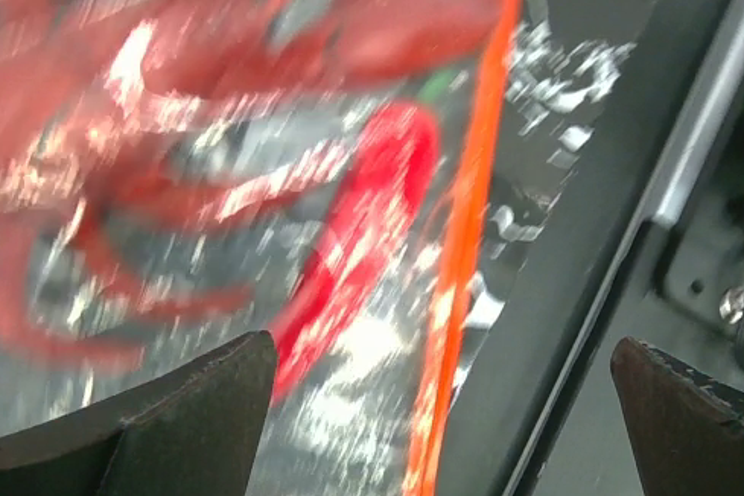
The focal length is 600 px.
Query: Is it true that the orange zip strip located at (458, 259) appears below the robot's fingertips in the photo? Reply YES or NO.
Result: NO.
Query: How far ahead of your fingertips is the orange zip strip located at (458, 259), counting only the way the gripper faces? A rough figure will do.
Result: It's 7 cm.
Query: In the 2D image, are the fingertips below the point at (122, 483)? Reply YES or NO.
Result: NO.
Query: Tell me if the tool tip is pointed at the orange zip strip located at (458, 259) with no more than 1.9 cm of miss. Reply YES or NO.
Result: NO.
